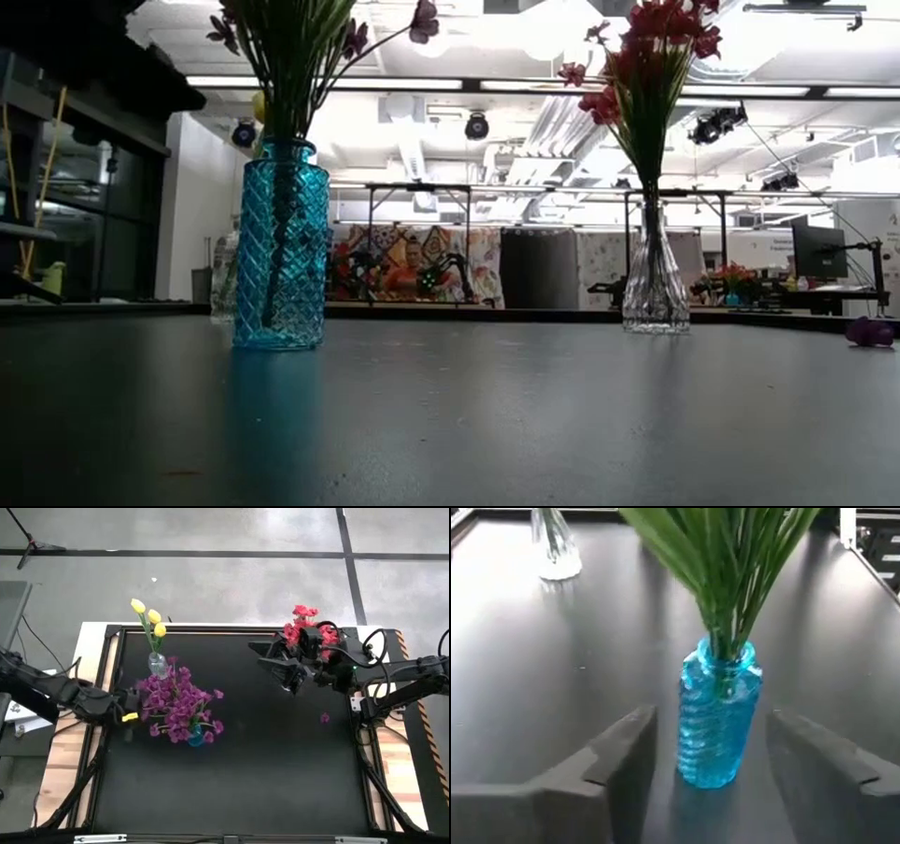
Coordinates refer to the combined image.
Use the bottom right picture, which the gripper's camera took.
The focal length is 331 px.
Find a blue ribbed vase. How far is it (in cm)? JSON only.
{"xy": [720, 722], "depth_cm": 21.1}
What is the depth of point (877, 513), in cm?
71.0
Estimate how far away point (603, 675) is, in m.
0.37
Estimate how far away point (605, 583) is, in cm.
50.3
